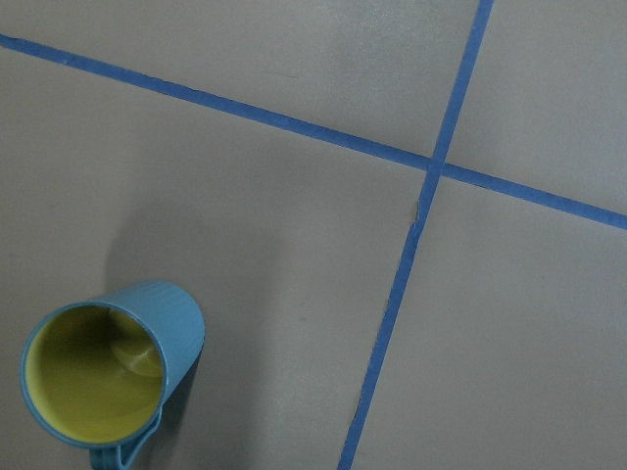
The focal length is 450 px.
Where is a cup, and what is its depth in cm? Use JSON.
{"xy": [106, 376], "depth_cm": 30.9}
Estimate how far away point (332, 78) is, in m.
0.334
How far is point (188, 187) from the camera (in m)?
0.339
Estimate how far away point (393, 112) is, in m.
0.335
